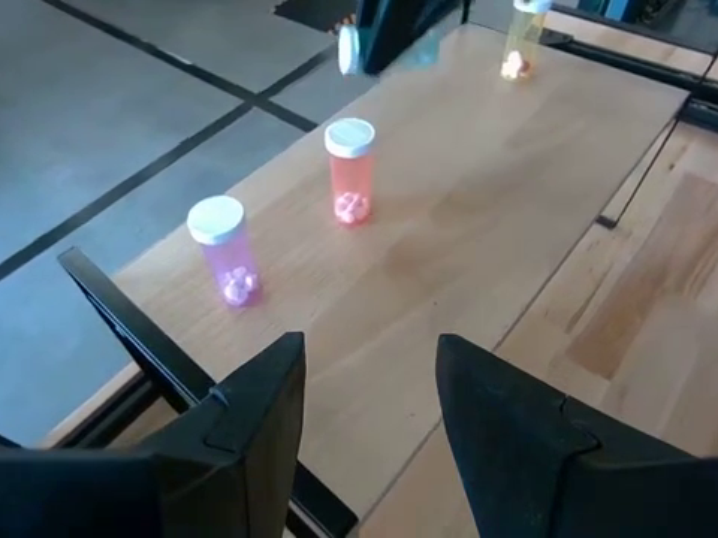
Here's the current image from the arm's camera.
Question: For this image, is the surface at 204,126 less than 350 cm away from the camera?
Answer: Yes.

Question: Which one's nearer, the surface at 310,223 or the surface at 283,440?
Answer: The surface at 283,440.

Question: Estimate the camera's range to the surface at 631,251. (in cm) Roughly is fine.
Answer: 47 cm.

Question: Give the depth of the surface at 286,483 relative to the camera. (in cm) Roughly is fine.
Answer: 8 cm.

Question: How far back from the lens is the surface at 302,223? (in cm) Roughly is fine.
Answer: 30 cm.

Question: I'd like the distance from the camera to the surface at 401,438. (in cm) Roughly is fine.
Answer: 22 cm.

